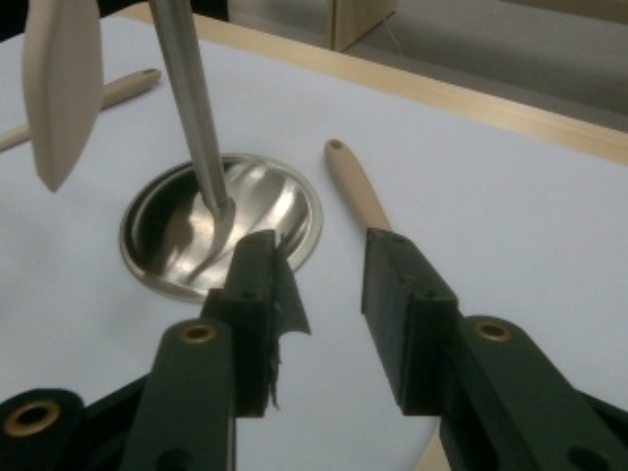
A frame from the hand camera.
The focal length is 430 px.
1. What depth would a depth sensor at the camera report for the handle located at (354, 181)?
31.8 cm
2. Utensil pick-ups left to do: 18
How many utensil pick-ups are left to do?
18 pick-ups
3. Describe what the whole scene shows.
A dark two-fingered gripper reaches over a white tabletop with a pale wooden edge. On and above the table are a round shiny metal base with an upright pole, and some beige utensils. A grey floor is visible beyond the table.
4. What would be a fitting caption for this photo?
Robot gripper over beige utensils and a metal stand
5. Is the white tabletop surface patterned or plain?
The white surface is plain, with no obvious pattern on it.
